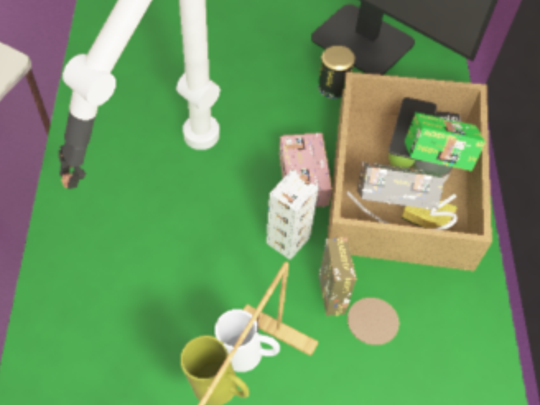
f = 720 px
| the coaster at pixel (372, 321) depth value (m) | 1.48 |
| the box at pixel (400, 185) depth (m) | 1.49 |
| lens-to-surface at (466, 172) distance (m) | 1.69 |
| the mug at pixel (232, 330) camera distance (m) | 1.34 |
